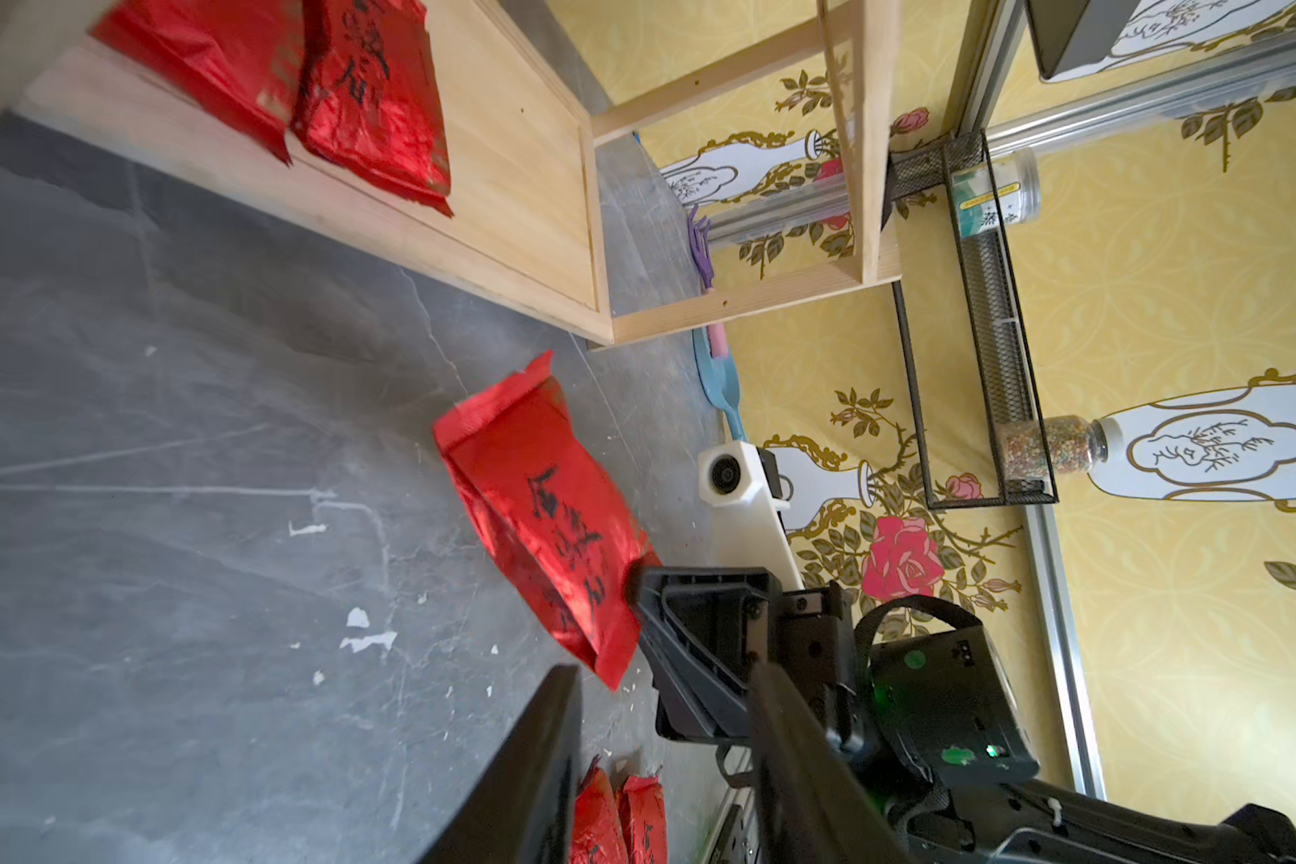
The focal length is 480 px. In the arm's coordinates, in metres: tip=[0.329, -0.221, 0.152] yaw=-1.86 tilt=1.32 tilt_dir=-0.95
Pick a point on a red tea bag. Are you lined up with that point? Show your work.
Red tea bag: at (225, 49)
Where the gripper would land if lowered vertically: (214, 674)
Gap right in the picture ≈ -0.064 m, after correcting for the viewing angle (in raw pixels, the point is right of the landing spot)
Gap up in the picture ≈ 0.157 m
Picture right, in the arm's axes = (cos(yaw), sin(yaw)) = (cos(-1.86), sin(-1.86)) = (-0.285, -0.958)
Picture up, in the arm's axes = (-sin(yaw), cos(yaw)) = (0.958, -0.285)
Move = gap right * picture right + gap up * picture up = -0.064 * (-0.285, -0.958) + 0.157 * (0.958, -0.285) = (0.169, 0.017) m
Goal = tip + move = (0.329, -0.221) + (0.169, 0.017) = (0.498, -0.204) m
Distance to move = sqrt(0.169^2 + 0.017^2) = 0.170 m
Lined up (within 0.02 m)? 0.170 >= 0.02, so no
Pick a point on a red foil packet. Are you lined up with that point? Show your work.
Red foil packet: at (369, 112)
Where the gripper would land if lowered vertically: (214, 674)
Gap right in the picture ≈ -0.027 m, after correcting for the viewing angle (in raw pixels, the point is right of the landing spot)
Gap up in the picture ≈ 0.178 m
Picture right, in the arm's axes = (cos(yaw), sin(yaw)) = (cos(-1.86), sin(-1.86)) = (-0.285, -0.958)
Picture up, in the arm's axes = (-sin(yaw), cos(yaw)) = (0.958, -0.285)
Move = gap right * picture right + gap up * picture up = -0.027 * (-0.285, -0.958) + 0.178 * (0.958, -0.285) = (0.178, -0.025) m
Goal = tip + move = (0.329, -0.221) + (0.178, -0.025) = (0.507, -0.246) m
Distance to move = sqrt(0.178^2 + (-0.025)^2) = 0.180 m
Lined up (within 0.02 m)? 0.180 >= 0.02, so no
